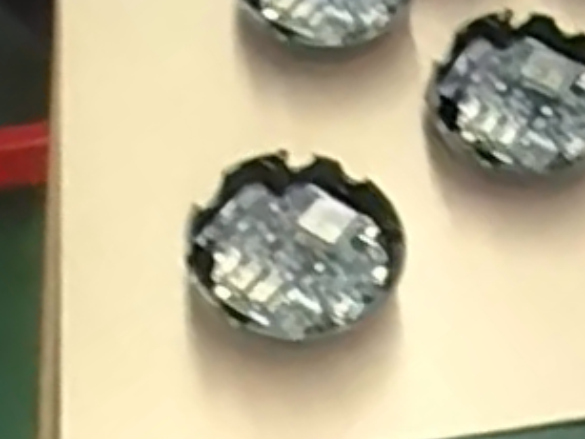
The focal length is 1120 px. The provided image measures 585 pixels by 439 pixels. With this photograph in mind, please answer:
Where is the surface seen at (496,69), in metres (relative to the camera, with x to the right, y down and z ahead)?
(0.078, -0.057, 0.420)

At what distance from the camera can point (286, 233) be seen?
0.385 m

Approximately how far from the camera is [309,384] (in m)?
0.383

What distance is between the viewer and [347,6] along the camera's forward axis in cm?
43.3

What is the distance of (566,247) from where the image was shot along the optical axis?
1.356 feet

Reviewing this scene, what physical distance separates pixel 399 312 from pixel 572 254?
0.071m

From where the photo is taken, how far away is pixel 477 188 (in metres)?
0.427

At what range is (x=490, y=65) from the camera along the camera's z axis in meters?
0.420

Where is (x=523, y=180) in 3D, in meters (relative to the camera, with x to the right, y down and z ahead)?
(0.089, -0.015, 0.425)

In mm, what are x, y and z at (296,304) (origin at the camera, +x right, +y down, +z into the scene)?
(2, 27, 366)

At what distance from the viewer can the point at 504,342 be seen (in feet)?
1.289

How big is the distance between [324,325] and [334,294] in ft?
0.059

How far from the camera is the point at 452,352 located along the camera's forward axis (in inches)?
15.35

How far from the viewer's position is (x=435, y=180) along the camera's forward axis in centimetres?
42.9
